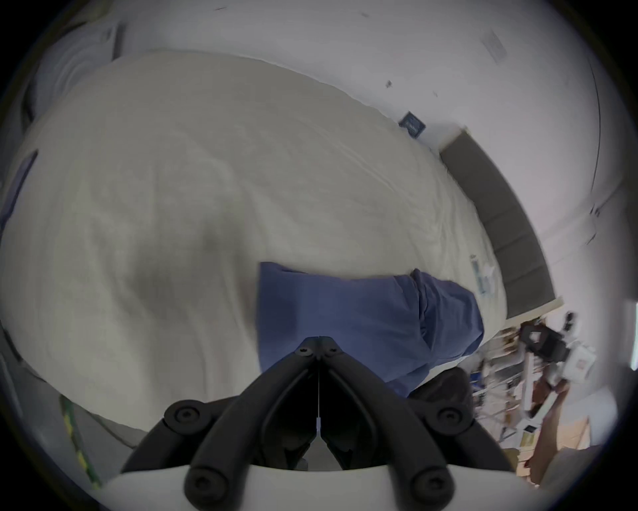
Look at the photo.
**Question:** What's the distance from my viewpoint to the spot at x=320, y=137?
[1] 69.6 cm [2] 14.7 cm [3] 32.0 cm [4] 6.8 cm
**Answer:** 3

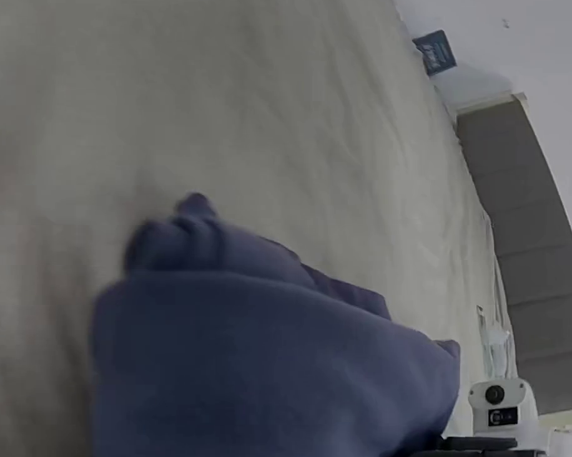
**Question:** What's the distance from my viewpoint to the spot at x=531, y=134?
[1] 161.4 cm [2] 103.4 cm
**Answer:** 2

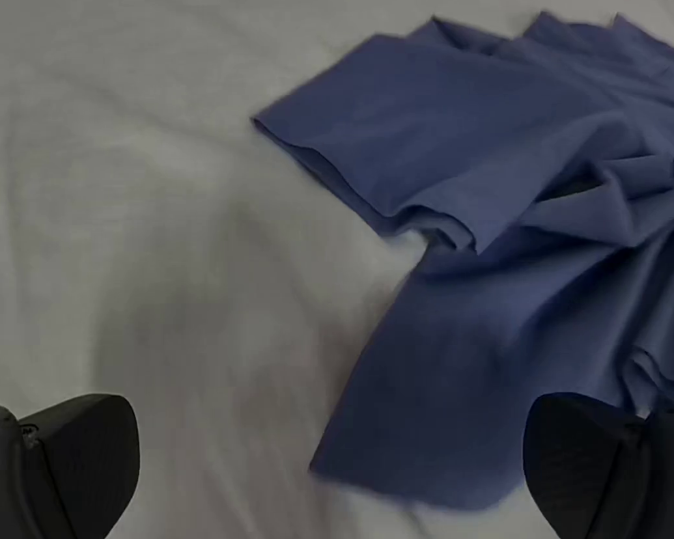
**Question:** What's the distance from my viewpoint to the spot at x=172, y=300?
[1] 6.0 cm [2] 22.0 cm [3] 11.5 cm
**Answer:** 2

